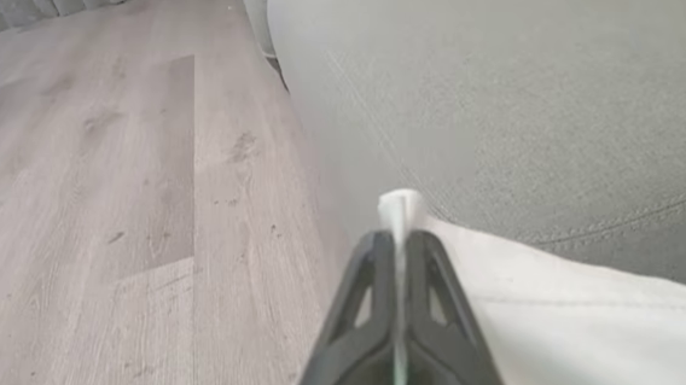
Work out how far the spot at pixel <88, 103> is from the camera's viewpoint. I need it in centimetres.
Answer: about 187 centimetres
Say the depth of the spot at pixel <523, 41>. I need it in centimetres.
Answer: about 55 centimetres
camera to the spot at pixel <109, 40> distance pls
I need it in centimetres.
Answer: about 248 centimetres
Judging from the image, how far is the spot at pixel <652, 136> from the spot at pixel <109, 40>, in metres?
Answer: about 2.46 metres
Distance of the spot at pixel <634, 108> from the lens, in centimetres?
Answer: about 42 centimetres
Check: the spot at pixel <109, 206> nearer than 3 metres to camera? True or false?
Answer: true
